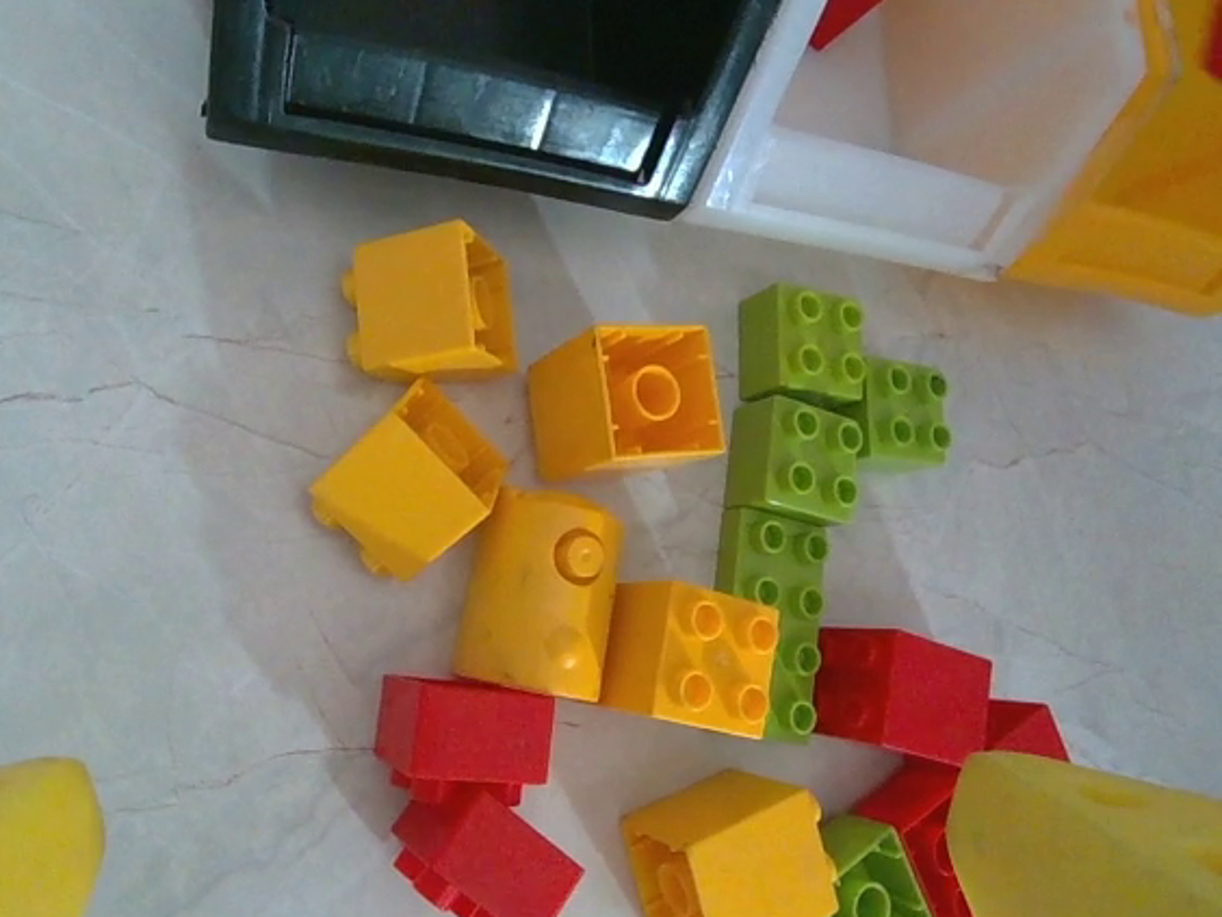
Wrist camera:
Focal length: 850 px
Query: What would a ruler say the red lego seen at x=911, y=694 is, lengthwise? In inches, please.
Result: Estimated 2 inches.
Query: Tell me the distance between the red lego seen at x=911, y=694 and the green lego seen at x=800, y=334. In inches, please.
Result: Estimated: 4 inches.
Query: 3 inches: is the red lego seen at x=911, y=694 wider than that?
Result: Nope.
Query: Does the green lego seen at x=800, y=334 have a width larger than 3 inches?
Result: Nope.
